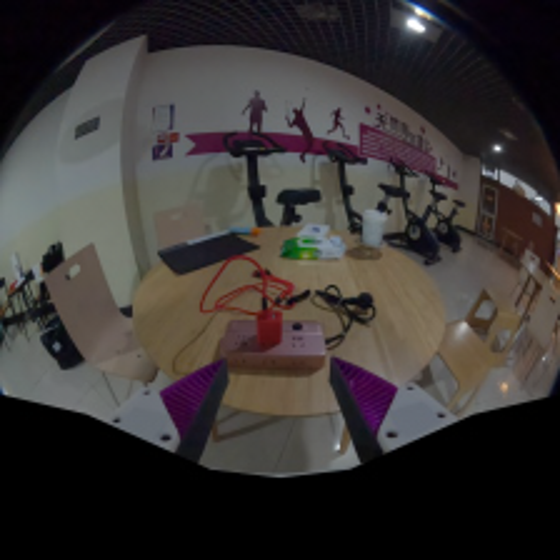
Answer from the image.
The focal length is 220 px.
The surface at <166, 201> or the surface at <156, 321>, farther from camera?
the surface at <166, 201>

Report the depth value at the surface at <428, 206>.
roughly 258 centimeters

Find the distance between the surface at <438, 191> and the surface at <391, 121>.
roughly 242 centimeters

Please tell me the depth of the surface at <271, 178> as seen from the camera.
roughly 218 centimeters

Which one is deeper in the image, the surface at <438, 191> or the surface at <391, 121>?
the surface at <438, 191>

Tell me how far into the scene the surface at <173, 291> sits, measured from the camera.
roughly 52 centimeters

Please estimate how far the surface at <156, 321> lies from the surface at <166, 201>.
roughly 186 centimeters

